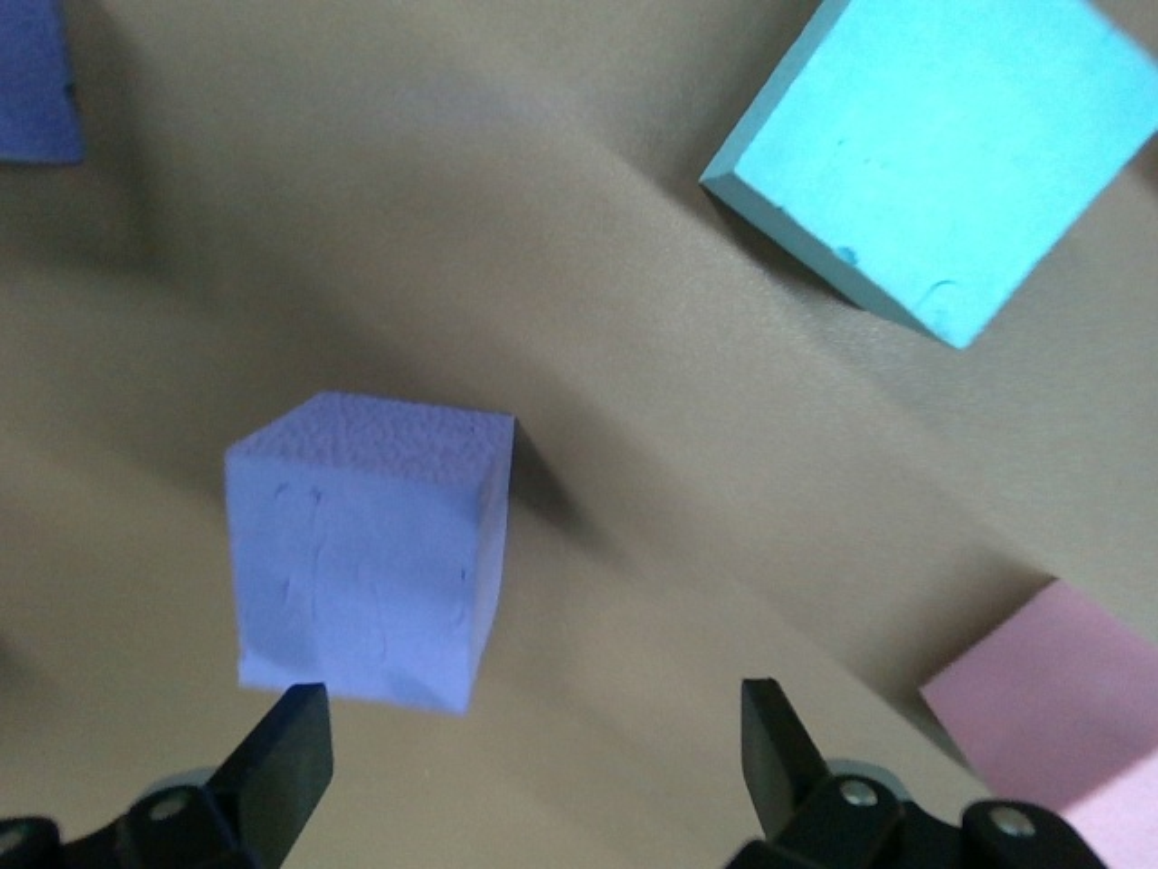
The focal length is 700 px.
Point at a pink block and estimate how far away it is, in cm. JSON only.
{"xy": [1046, 705], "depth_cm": 19.6}
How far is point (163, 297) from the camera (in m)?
0.204
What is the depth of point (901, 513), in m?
0.218
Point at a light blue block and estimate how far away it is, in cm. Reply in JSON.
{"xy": [927, 140], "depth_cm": 13.4}
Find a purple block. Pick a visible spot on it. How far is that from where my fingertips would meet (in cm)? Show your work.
Where the fingertips would meet: at (537, 692), depth ≈ 16.4 cm
Purple block: at (368, 502), depth ≈ 16.1 cm
Ahead = object depth - fingertip depth = 16.1 - 16.4 = -0.3 cm
Right of the fingertips ≈ -3.8 cm
Down from the fingertips ≈ -4.5 cm
Straight-line distance = √(ahead² + right² + down²) = √((-0.3)² + (-3.8)² + (-4.5)²) = 5.9 cm
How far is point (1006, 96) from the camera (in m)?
0.131
